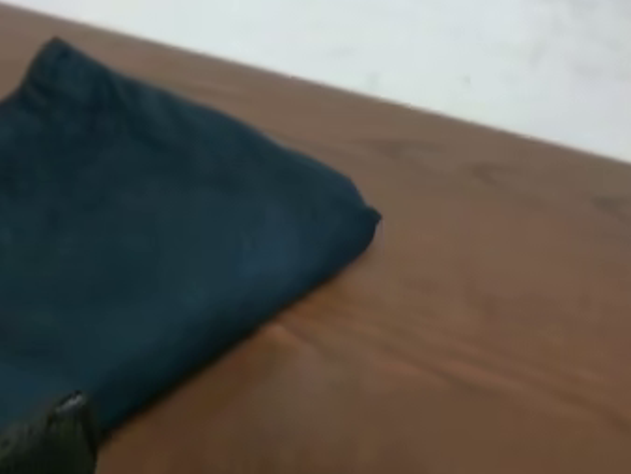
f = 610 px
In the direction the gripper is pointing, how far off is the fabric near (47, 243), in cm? 19.1 cm.
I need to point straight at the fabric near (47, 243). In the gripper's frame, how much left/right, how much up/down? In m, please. 0.168 m to the left / 0.078 m down.
